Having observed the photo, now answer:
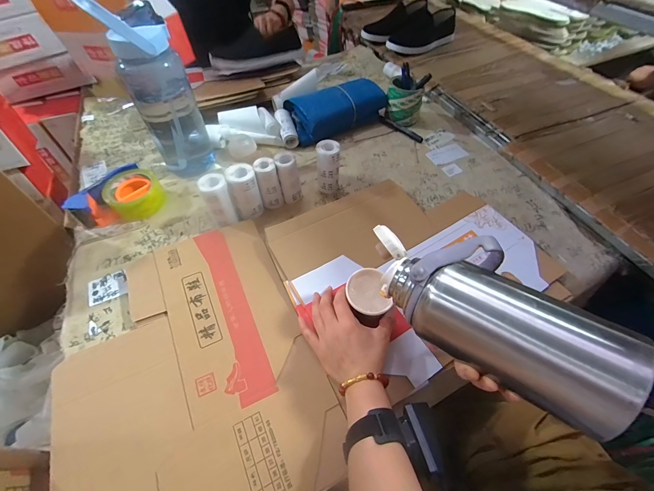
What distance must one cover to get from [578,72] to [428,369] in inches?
44.07

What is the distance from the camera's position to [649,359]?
23.9 cm

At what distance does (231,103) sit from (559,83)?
104.7cm

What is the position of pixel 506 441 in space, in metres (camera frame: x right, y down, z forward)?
(0.294, 0.320, 0.489)

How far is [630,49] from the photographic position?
1365mm

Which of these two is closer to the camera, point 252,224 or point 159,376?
point 159,376

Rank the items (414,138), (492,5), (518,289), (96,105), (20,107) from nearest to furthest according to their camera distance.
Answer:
1. (518,289)
2. (414,138)
3. (96,105)
4. (20,107)
5. (492,5)

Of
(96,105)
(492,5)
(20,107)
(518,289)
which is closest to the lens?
(518,289)

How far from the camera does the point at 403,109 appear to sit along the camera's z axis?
2.473 feet

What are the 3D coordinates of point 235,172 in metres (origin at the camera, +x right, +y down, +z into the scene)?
(-0.161, -0.129, 0.529)

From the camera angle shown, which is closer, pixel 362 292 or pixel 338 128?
pixel 362 292

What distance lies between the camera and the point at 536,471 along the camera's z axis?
1.455 feet

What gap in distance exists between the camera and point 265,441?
1.224 feet

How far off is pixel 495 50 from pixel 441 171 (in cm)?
79.1

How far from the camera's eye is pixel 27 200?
0.81 meters

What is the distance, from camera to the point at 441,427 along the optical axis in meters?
0.56

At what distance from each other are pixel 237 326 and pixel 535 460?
19.55 inches

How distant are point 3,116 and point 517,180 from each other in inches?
51.04

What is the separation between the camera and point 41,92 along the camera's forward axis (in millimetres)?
1068

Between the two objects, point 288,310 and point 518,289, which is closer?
point 518,289

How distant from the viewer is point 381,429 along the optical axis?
0.31m

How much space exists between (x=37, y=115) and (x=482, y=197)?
149.6 cm

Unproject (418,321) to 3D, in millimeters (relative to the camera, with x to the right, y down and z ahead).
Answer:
(96, 79, 313)
